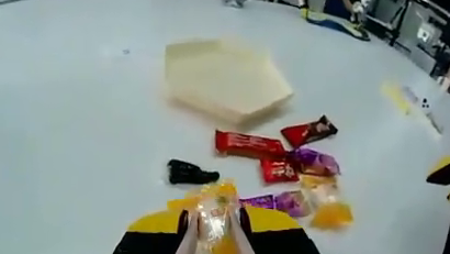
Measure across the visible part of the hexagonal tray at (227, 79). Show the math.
Actual span ≈ 20.2 cm
Opposite edges: (165, 54), (284, 102)
Apparent span = √((284 - 165)² + (102 - 54)²) = 128 px
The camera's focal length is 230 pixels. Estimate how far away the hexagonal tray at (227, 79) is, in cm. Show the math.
Depth = focal length · actual span / apparent span = 230 · 20.2 / 128 = 36.3 cm
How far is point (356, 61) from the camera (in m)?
0.695
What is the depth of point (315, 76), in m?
0.495
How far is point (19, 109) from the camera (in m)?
0.238
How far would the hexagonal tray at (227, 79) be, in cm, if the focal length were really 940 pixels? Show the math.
Depth = focal length · actual span / apparent span = 940 · 20.2 / 128 = 148.3 cm
